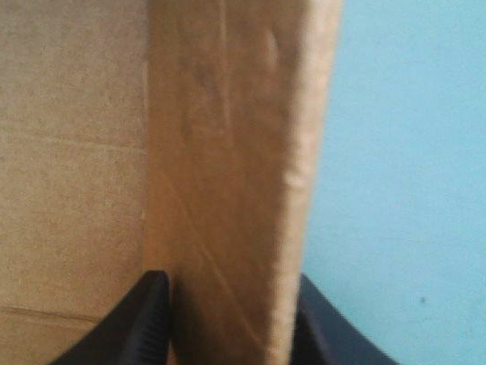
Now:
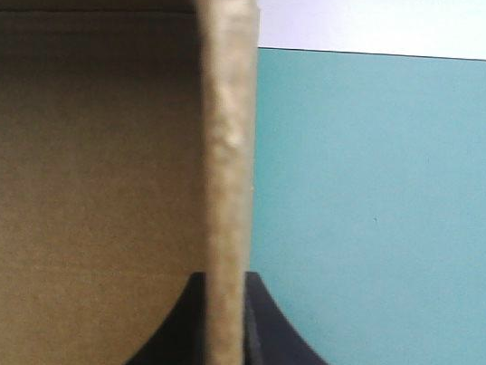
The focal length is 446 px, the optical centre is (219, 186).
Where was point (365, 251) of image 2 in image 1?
[410, 6]
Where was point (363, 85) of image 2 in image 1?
out of view
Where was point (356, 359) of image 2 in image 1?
[369, 219]
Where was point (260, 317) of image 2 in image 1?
on the gripper
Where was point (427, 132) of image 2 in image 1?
out of view
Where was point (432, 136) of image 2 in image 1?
out of view
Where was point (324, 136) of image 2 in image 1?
out of view
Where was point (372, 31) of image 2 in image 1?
out of view
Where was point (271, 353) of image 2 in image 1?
on the gripper
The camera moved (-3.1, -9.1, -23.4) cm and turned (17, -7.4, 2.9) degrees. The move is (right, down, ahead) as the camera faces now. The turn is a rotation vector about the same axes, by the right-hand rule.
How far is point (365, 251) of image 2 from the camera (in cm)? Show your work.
Match in image 1: (410, 6)
Lens distortion: small
With the camera's turn undone = (410, 6) rotated by (-17, 7.4, -2.9) degrees = (459, 130)
Shift in y = 130 - 251 = -121 px
Pixels from centre = 130 - 186 = -56 px
Depth = (focal length · move down - pixels from centre · move ahead) / shift = (446 · (-9.1) - (-56) · (-23.4)) / (-121) = (-4058.6 - 1310.4) / (-121) = -5369 / (-121) = 44.4 cm
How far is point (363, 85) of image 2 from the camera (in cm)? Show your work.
Match in image 1: out of view, so can't triangulate
Depth by eye ≈ 52.3 cm
